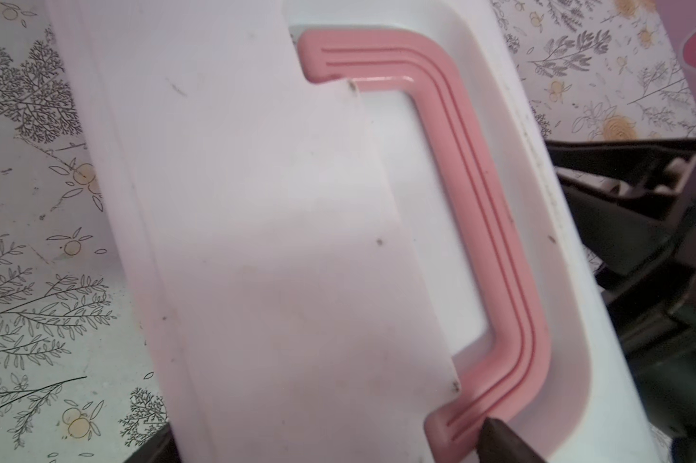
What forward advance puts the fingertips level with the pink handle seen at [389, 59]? 2.1 in
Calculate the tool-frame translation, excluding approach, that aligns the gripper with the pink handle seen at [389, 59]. right 0.7 in, then up 3.7 in
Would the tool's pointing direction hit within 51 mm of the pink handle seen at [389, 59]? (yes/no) no
